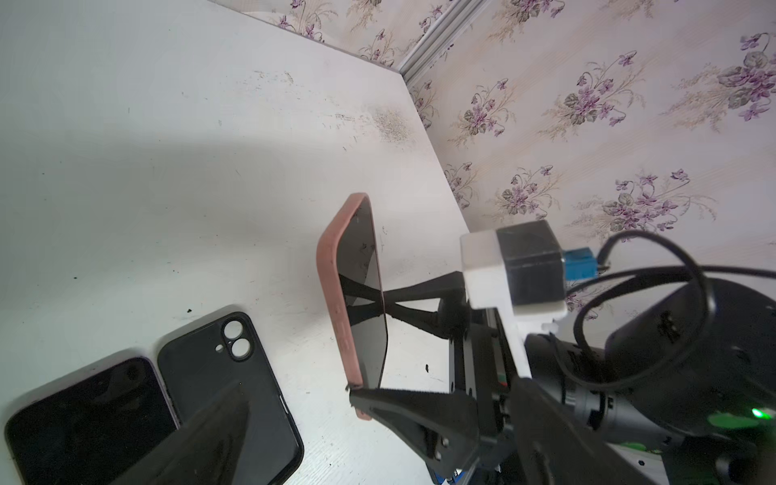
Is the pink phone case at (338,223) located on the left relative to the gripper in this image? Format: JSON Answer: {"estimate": true}
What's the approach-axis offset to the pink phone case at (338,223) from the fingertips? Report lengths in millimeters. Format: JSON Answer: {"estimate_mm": 78}
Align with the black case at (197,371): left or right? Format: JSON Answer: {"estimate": "left"}
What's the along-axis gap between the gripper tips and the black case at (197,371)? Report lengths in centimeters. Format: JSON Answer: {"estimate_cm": 10.0}
